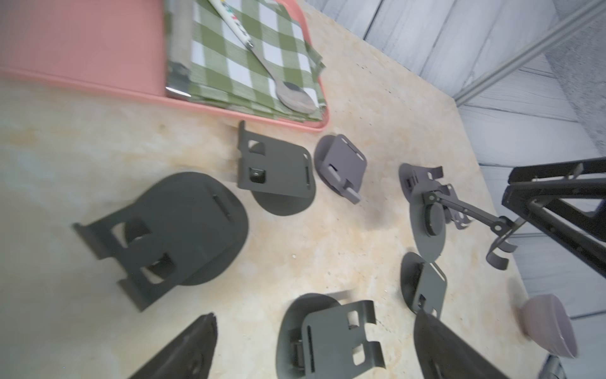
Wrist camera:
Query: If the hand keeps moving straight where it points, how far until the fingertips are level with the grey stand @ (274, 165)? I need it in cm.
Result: 13.9
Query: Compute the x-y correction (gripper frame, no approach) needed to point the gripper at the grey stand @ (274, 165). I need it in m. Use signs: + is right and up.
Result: (-0.035, 0.023)
